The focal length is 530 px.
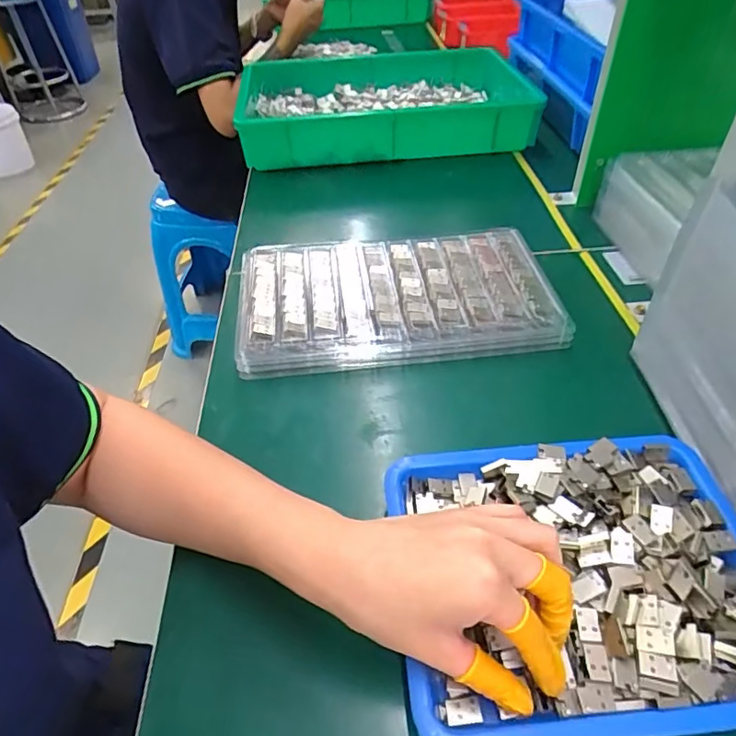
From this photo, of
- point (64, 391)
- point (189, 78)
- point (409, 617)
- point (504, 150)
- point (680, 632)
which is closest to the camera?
point (409, 617)

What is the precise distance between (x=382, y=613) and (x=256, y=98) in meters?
0.871

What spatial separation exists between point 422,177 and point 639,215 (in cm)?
30.6

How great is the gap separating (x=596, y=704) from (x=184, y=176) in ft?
3.888

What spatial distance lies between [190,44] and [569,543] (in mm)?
1030

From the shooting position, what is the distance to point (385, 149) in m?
0.799

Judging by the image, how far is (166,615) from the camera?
32.3 centimetres

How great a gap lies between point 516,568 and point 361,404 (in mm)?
217

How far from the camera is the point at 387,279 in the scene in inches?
20.78

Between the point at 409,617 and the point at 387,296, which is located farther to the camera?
the point at 387,296

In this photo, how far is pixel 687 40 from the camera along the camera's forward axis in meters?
0.797

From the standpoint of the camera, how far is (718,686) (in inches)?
10.57

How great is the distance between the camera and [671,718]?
25.8 cm

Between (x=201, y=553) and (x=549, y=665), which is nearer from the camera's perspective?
(x=549, y=665)

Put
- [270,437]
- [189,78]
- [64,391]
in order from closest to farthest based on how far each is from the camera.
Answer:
[64,391] → [270,437] → [189,78]

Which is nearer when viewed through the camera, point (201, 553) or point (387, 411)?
point (201, 553)

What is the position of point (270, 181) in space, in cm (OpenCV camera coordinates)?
(-14.6, -27.8, 79.7)

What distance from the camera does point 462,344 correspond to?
1.538ft

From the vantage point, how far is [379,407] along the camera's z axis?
0.446m

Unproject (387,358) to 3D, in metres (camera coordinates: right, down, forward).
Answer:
(0.018, -0.009, 0.475)

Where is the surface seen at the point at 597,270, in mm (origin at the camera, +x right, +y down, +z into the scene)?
(244, -104, 567)

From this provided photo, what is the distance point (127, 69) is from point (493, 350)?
111.7 centimetres

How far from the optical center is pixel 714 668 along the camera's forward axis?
274mm
